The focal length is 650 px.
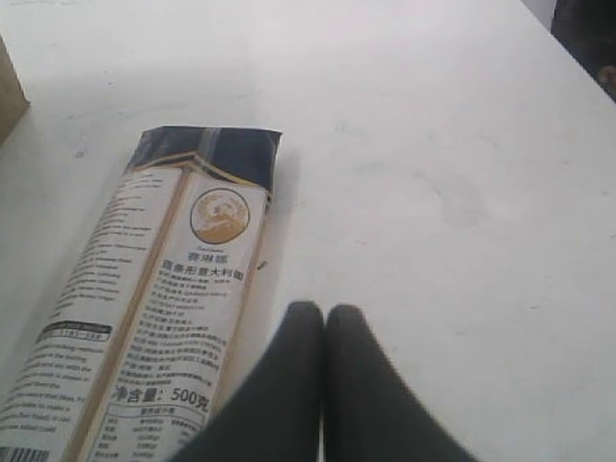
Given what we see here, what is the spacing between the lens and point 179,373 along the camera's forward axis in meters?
0.269

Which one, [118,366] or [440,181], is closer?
[118,366]

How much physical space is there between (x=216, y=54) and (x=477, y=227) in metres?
0.288

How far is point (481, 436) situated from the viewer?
267 mm

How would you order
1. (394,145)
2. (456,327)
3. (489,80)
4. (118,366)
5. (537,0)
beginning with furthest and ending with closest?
1. (537,0)
2. (489,80)
3. (394,145)
4. (456,327)
5. (118,366)

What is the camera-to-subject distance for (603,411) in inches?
10.69

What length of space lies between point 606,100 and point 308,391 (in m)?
0.435

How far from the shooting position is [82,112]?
0.476 m

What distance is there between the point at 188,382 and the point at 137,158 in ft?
0.526

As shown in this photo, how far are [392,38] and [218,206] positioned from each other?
27.7cm

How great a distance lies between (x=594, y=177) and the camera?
0.385 metres

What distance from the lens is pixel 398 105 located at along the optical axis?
46.1 cm

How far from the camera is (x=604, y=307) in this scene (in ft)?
1.022

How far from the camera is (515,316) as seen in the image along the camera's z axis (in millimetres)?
310

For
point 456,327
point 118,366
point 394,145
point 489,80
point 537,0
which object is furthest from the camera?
point 537,0

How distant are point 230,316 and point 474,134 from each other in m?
0.221

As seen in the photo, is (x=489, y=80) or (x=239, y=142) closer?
(x=239, y=142)

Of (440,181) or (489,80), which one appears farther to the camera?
(489,80)

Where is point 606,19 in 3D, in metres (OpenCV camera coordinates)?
(0.835, -0.594, 1.765)

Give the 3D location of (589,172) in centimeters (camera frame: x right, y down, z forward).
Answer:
(17.1, -3.6, 39.0)

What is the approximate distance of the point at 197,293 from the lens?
30.3 cm

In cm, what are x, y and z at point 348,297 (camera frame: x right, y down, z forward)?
(2.0, 3.3, 32.6)

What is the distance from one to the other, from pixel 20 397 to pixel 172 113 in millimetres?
255
